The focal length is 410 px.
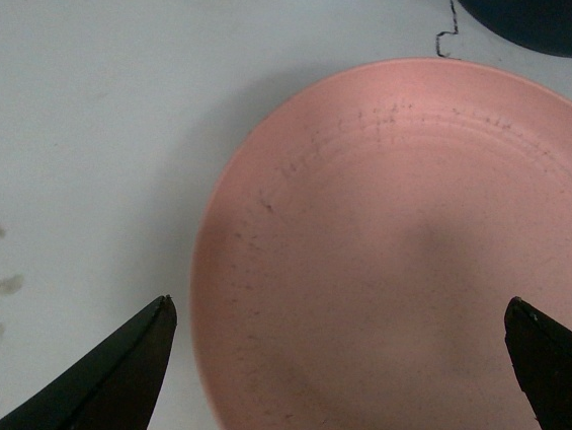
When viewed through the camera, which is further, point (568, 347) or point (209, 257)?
point (209, 257)

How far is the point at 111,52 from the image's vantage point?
0.250 meters

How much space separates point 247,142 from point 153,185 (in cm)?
6.4

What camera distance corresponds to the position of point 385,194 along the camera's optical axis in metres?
0.212

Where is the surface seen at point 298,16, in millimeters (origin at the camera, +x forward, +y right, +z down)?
(258, 8, -127)

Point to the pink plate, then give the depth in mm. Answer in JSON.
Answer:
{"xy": [407, 260], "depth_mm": 199}

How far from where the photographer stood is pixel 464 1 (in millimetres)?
257

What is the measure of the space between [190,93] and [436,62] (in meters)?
0.139

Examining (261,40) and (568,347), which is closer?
(568,347)

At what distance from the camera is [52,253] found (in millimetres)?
208

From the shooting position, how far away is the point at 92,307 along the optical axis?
0.651 feet

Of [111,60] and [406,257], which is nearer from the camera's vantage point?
[406,257]

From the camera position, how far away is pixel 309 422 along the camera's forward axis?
0.564 feet

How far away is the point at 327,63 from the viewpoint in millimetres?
245

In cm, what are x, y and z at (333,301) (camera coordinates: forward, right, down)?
(19.3, 2.3, 4.1)

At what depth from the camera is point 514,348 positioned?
95 mm

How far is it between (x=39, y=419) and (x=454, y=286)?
0.178 meters
